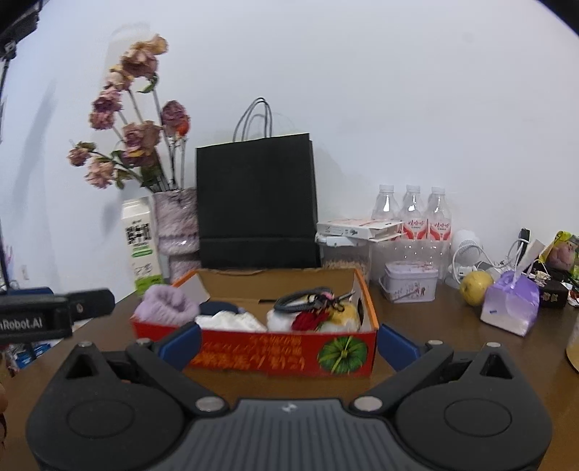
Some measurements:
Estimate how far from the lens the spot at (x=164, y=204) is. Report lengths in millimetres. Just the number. 538
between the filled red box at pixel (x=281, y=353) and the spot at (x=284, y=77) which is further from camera spot at (x=284, y=77)
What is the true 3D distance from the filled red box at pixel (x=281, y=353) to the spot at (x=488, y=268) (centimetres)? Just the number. 52.1
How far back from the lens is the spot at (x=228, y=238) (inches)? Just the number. 21.6
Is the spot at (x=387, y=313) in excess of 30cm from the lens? yes
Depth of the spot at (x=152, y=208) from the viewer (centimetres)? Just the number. 56.2
